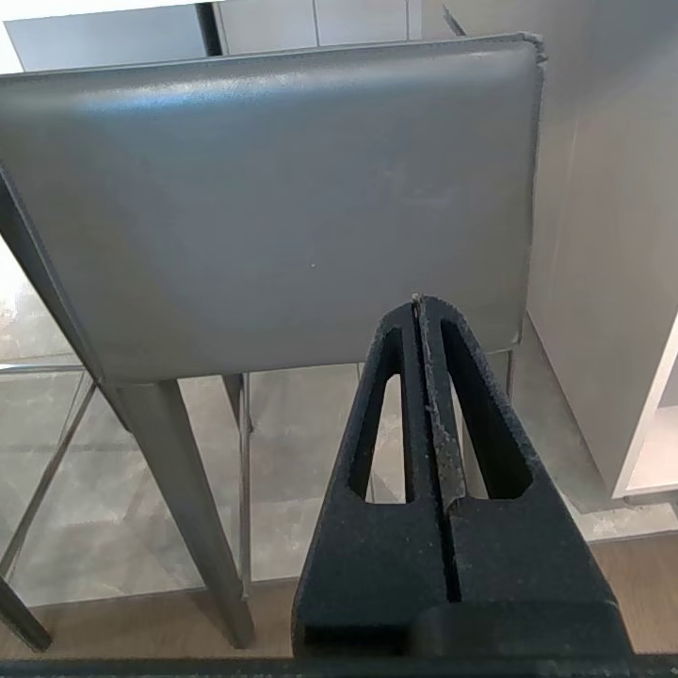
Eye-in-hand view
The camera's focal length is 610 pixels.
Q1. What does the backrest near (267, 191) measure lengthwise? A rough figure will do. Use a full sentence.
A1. The estimated length of the backrest near (267, 191) is 0.36 m.

